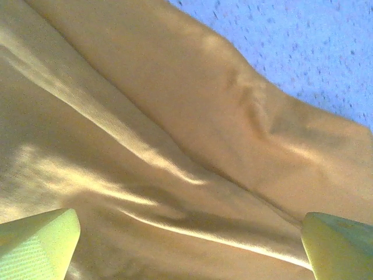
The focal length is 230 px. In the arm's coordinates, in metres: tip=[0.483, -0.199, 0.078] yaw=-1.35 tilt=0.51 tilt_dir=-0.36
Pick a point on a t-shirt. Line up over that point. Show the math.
T-shirt: at (175, 145)
Spot straight below the gripper: (164, 188)
Error right in the picture ≈ 0.008 m
Error up in the picture ≈ 0.027 m
Picture right, in the arm's axes = (cos(yaw), sin(yaw)) = (cos(-1.35), sin(-1.35)) = (0.219, -0.976)
Picture up, in the arm's axes = (-sin(yaw), cos(yaw)) = (0.976, 0.219)
Move = error right * picture right + error up * picture up = 0.008 * (0.219, -0.976) + 0.027 * (0.976, 0.219) = (0.028, -0.002) m
New position = tip + move = (0.483, -0.199) + (0.028, -0.002) = (0.511, -0.201) m
Length of the move = sqrt(0.028^2 + (-0.002)^2) = 0.028 m
Already lined up (within 0.02 m)? 0.028 >= 0.02, so no
